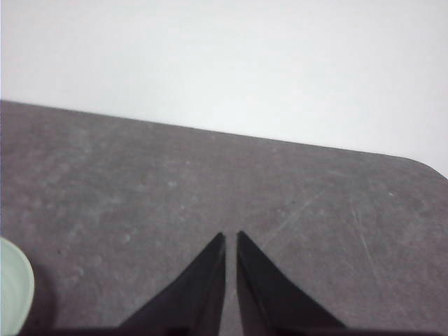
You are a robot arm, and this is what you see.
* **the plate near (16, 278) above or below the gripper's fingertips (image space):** below
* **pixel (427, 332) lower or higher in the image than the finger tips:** lower
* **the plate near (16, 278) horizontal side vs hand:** left
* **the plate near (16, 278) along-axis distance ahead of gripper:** 0.11 m
